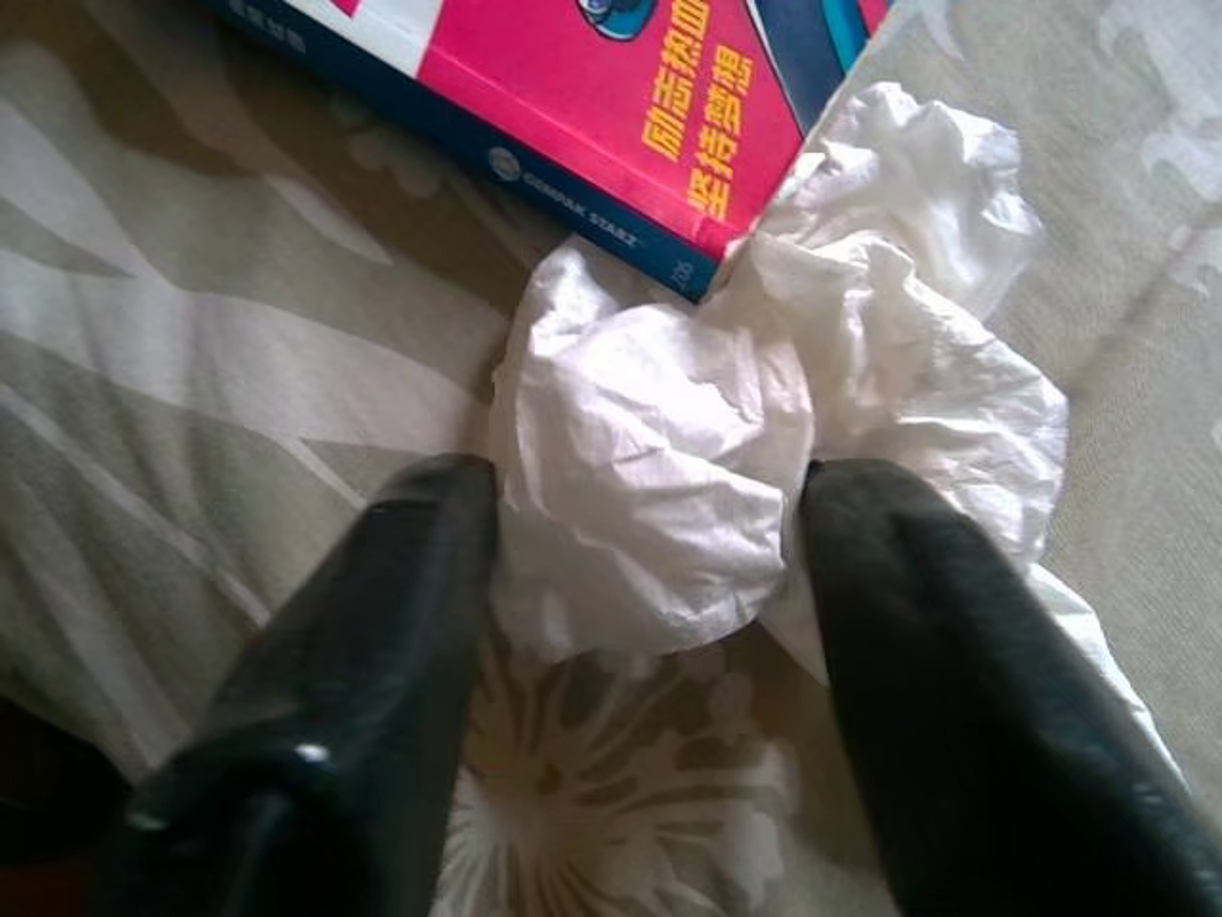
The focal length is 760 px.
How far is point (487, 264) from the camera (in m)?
0.115
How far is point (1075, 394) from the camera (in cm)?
12.1
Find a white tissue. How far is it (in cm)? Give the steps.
Location: (659, 428)
Edges: (496, 384), (1042, 377)
Apparent size = √((1042 − 496)² + (384 − 377)²) = 546 px
True size ≈ 7.5 cm
Depth = focal length × true size ÷ apparent size = 760 × 7.5 ÷ 546 = 10.4 cm
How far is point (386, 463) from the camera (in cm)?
11.2
